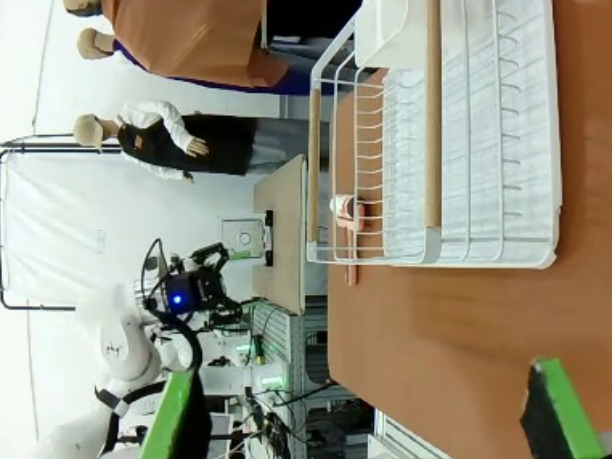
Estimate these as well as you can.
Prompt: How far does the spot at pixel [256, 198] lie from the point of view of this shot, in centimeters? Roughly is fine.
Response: 302 cm

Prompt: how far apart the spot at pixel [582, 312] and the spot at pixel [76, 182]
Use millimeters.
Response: 3107 mm

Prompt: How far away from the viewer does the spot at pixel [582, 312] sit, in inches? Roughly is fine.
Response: 19 in

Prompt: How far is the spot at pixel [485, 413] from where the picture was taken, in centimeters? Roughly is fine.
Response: 63 cm

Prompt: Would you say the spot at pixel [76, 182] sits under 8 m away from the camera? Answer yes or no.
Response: yes

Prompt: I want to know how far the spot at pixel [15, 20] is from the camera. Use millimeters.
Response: 3082 mm

